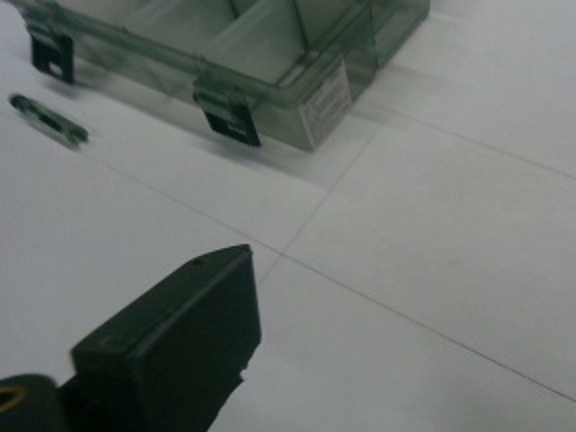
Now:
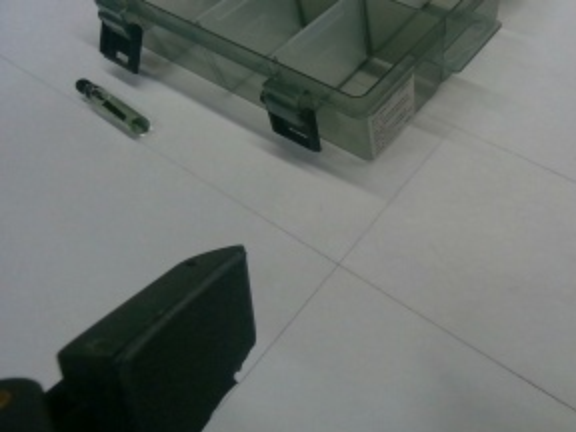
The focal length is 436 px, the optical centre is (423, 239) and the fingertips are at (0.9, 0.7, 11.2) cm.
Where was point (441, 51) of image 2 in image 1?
[369, 37]
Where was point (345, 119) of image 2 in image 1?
[278, 111]
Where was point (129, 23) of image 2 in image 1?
[57, 33]
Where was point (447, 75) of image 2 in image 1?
[382, 62]
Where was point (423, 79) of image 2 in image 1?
[355, 66]
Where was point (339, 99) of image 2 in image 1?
[267, 91]
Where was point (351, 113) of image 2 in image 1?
[281, 104]
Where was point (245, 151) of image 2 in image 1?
[184, 152]
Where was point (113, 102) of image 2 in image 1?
[50, 115]
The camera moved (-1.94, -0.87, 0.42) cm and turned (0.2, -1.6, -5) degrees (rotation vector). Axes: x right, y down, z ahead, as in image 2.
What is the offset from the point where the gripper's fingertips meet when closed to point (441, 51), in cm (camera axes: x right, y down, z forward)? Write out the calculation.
Same point in image 1: (369, 37)
Lens distortion: small
Without the rotation = (369, 37) rotated by (-0.2, 1.6, 5) degrees = (399, 36)
Disparity in x = 399 - 441 = -42 px
Pixels from centre = 399 - 423 = -24 px
Depth = (focal length · move right - pixels from centre · move ahead) / disparity = (436 · (-1.94) - (-24) · 0.42) / (-42) = (-845.84 - (-10.08)) / (-42) = -835.76 / (-42) = 19.9 cm
Right of the camera = (x - centre x) · depth / focal length = (441 - 423) · 19.9 / 436 = 0.8 cm
Down from the camera = (y - centre y) · depth / focal length = (51 - 239) · 19.9 / 436 = -8.6 cm
Offset = (right, down, depth) - fingertips = (0.8, -8.6, 19.9) - (0.9, 0.7, 11.2) = (-0.1, -9.3, 8.7) cm
Between the fingers? no
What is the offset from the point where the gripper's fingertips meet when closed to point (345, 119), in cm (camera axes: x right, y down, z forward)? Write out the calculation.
Same point in image 1: (278, 111)
Lens distortion: small
Without the rotation = (278, 111) rotated by (-0.2, 1.6, 5) degrees = (303, 102)
Disparity in x = 303 - 345 = -42 px
Pixels from centre = 303 - 423 = -120 px
Depth = (focal length · move right - pixels from centre · move ahead) / disparity = (436 · (-1.94) - (-120) · 0.42) / (-42) = (-845.84 - (-50.4)) / (-42) = -795.44 / (-42) = 18.9 cm
Right of the camera = (x - centre x) · depth / focal length = (345 - 423) · 18.9 / 436 = -3.4 cm
Down from the camera = (y - centre y) · depth / focal length = (119 - 239) · 18.9 / 436 = -5.2 cm
Offset = (right, down, depth) - fingertips = (-3.4, -5.2, 18.9) - (0.9, 0.7, 11.2) = (-4.3, -5.9, 7.7) cm
Between the fingers? no
